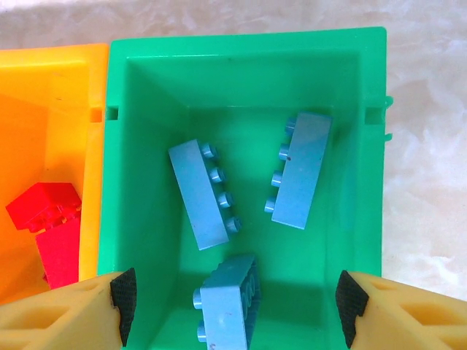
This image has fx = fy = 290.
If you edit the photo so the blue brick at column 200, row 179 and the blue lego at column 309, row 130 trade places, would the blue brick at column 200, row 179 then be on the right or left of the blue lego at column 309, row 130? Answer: Right
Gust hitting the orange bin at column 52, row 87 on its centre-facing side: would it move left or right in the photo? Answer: Left
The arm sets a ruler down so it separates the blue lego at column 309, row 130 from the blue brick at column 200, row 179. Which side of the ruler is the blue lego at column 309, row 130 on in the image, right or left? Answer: Right
